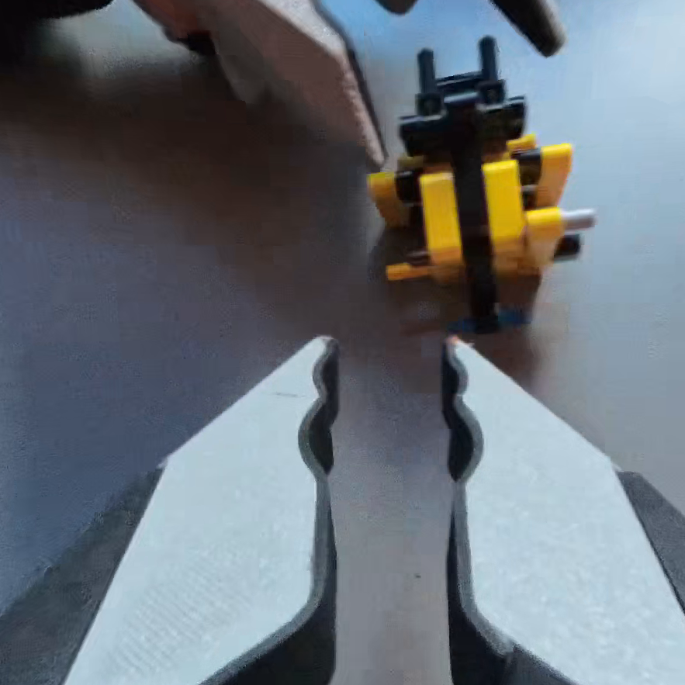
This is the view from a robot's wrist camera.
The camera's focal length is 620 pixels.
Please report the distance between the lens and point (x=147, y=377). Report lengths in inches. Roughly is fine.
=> Depth: 9 inches.
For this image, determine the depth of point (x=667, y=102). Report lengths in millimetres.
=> Point (x=667, y=102) sits about 216 millimetres away.
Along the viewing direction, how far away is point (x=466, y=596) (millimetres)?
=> The camera is 71 millimetres from point (x=466, y=596).
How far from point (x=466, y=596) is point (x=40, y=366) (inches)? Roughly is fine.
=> roughly 8 inches
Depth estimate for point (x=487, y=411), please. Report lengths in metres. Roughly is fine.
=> Close to 0.11 metres.
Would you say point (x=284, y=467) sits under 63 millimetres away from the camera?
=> no
